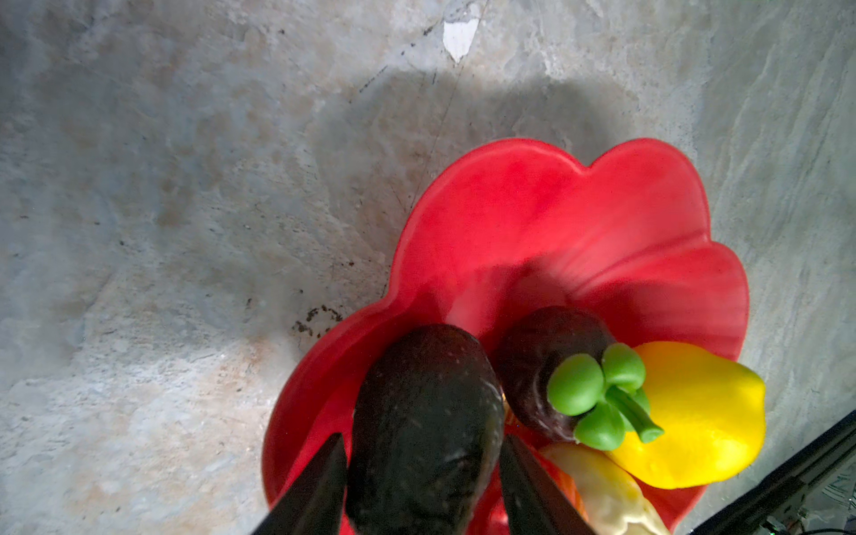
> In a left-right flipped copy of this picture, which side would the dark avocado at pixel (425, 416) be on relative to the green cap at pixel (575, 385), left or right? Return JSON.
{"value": "right"}
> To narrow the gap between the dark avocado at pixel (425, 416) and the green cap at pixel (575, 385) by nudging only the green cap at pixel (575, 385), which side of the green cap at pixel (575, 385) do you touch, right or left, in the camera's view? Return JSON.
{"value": "right"}
